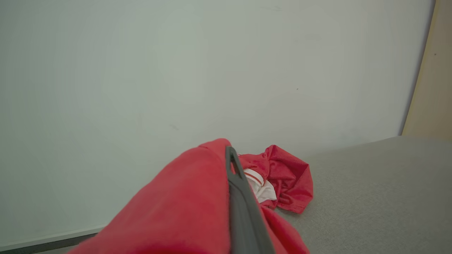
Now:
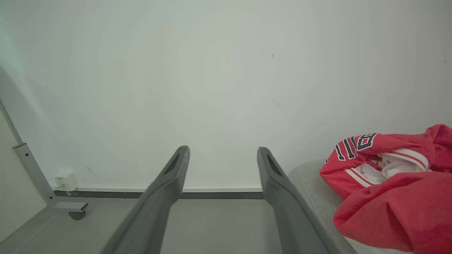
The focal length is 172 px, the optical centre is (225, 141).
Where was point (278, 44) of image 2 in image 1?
[164, 72]
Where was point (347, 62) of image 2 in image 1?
[227, 91]
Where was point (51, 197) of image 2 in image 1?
out of view
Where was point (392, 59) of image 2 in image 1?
[260, 89]
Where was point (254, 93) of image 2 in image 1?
[146, 118]
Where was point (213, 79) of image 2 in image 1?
[96, 104]
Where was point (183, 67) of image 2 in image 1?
[56, 91]
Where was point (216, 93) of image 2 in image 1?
[101, 119]
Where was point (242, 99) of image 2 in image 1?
[133, 124]
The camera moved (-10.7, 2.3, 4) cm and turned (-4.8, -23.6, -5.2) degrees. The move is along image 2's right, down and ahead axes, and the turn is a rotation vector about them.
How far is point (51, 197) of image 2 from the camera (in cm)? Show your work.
In image 1: out of view, so can't triangulate
Depth ≈ 74.8 cm
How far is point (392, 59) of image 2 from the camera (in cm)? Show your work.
In image 1: (260, 89)
Lens distortion: too large to triangulate
Depth ≈ 50.7 cm
